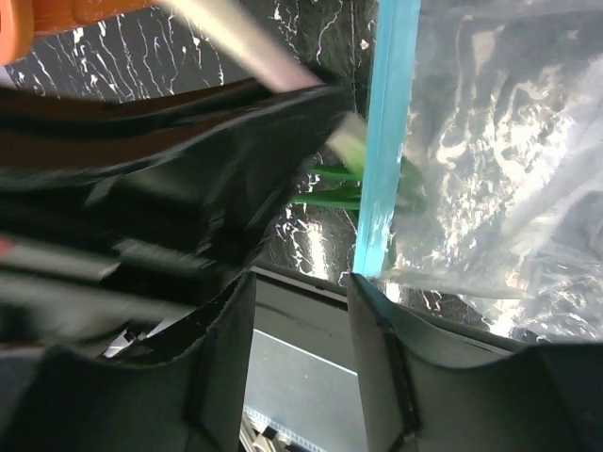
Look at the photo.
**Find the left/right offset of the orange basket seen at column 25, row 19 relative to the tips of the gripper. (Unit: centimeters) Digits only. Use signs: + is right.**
-14.0

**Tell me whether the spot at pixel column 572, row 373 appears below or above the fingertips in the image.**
below

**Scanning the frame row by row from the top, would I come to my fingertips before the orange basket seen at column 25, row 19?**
no

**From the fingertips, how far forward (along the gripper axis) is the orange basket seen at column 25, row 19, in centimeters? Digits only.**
12.1

